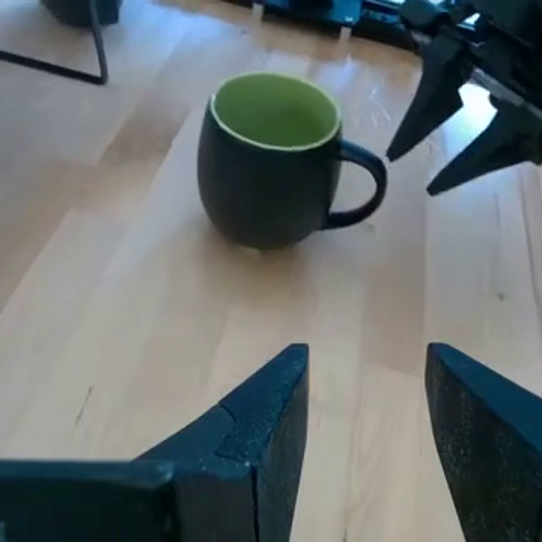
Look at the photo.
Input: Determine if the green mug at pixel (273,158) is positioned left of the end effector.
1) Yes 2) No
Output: 1
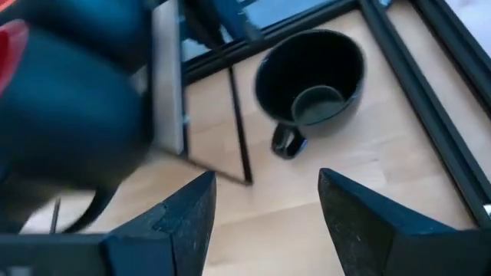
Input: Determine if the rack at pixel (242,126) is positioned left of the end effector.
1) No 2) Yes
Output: 2
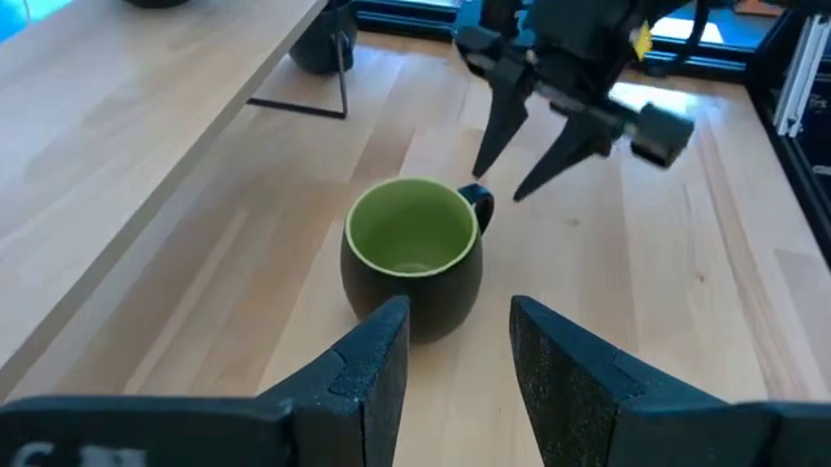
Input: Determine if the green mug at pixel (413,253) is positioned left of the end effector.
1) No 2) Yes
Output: 2
